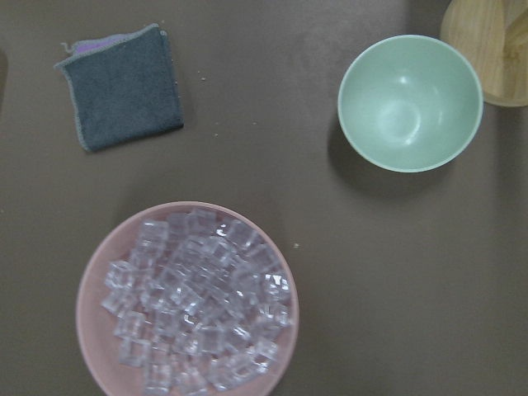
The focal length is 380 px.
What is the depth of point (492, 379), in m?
0.39
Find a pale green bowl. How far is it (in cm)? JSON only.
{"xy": [409, 102], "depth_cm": 41.1}
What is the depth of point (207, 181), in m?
0.44
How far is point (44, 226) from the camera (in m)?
0.46
